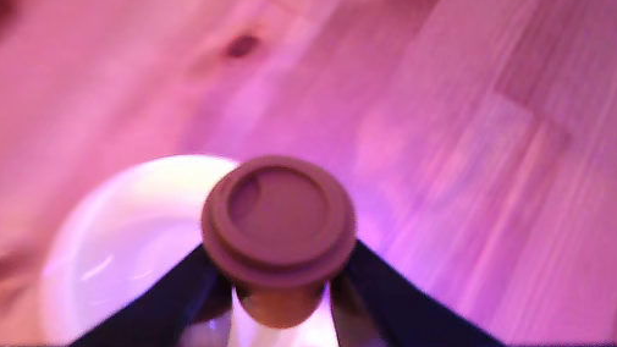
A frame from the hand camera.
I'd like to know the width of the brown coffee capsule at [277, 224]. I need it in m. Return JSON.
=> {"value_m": 0.027}
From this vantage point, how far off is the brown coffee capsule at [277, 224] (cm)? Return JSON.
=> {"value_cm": 9.5}
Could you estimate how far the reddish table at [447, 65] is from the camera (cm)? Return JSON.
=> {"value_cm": 29.1}
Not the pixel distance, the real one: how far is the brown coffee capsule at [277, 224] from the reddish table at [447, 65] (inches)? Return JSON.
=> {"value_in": 8.8}
